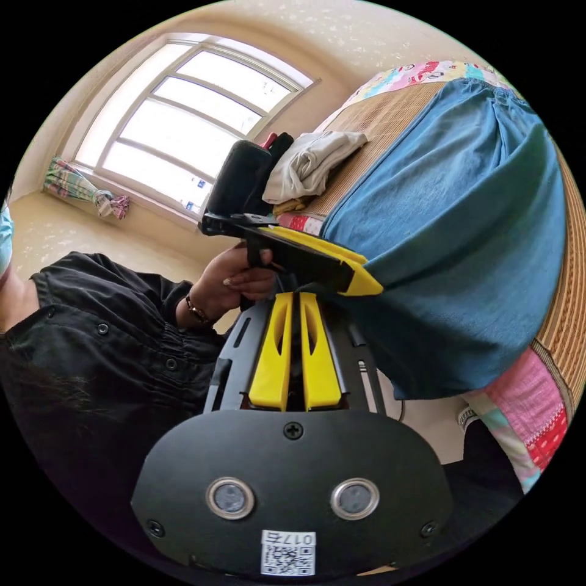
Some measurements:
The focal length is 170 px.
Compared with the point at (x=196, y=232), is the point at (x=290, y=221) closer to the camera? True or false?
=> true
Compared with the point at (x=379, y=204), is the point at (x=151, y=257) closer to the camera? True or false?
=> false
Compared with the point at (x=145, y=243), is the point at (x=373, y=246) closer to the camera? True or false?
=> true
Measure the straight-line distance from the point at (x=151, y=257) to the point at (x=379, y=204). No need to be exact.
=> 1544 mm
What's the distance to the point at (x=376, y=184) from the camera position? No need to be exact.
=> 284 mm
